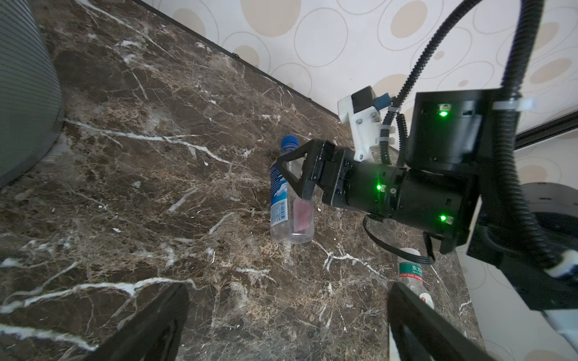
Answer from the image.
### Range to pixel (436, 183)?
Approx. 18 centimeters.

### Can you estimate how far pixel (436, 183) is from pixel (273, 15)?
Approx. 37 centimeters.

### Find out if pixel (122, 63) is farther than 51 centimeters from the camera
Nope.

